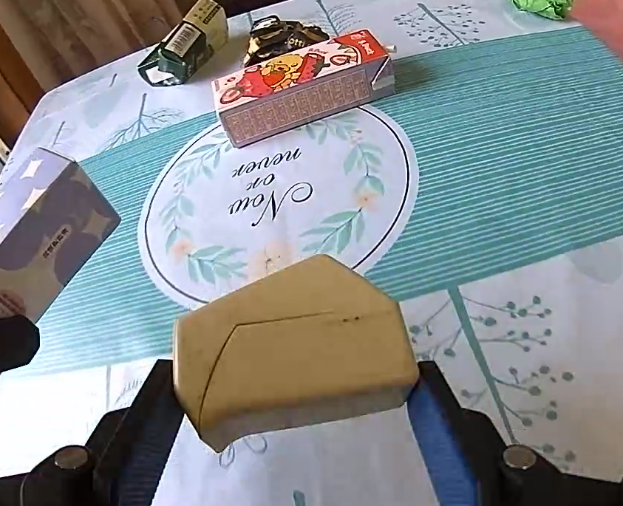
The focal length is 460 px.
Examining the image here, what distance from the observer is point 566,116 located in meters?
0.288

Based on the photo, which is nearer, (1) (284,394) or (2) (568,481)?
(2) (568,481)

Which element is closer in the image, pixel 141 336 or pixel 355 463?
pixel 355 463

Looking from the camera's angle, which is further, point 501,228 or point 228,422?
point 501,228

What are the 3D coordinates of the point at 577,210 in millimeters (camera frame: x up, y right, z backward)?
(25, 161, -242)

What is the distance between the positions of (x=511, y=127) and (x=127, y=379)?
0.996ft

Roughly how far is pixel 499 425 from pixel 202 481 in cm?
14.8

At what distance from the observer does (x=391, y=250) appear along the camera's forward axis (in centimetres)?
26.0

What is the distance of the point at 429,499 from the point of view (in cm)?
17.8

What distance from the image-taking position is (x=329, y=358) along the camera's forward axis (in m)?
0.106

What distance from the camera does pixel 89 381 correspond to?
0.258 m

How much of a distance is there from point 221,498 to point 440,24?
434mm

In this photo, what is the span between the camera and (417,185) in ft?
0.933

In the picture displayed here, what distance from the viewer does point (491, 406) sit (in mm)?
196

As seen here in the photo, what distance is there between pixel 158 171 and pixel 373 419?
0.266 meters

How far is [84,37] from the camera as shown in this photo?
81.3 cm

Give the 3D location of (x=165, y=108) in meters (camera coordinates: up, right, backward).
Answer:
(0.144, -0.145, -0.423)
